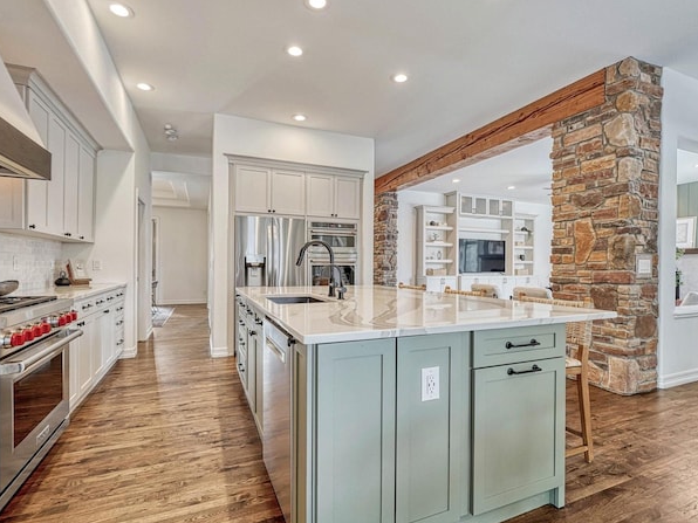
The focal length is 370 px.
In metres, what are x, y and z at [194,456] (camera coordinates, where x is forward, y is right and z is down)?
(2.17, -0.91, 1.15)

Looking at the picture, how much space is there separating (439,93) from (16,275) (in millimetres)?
4264

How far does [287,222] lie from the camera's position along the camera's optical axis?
191 inches

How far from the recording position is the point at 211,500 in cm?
177

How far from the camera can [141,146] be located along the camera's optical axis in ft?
16.3

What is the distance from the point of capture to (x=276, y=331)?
5.41ft

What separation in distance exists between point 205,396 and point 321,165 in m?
3.19

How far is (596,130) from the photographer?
342 cm

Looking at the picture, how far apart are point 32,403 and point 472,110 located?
184 inches

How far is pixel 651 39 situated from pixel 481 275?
20.8 ft

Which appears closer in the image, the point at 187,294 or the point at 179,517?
the point at 179,517

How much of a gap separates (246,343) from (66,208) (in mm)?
2248

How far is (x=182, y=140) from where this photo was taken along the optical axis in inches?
216

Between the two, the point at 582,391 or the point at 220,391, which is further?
the point at 220,391

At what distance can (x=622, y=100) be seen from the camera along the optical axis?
322 cm

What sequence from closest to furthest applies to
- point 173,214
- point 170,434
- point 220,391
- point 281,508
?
point 281,508 → point 170,434 → point 220,391 → point 173,214

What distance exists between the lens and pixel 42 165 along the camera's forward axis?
2220 mm

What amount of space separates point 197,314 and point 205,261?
8.31 ft

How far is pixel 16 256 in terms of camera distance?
3103 mm

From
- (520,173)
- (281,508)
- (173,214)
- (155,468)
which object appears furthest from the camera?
(173,214)

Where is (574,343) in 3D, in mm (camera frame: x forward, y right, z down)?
(2137, 1309, 476)

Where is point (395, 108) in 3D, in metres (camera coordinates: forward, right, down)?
(4.28, 0.54, -1.78)

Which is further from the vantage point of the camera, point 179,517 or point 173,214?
point 173,214
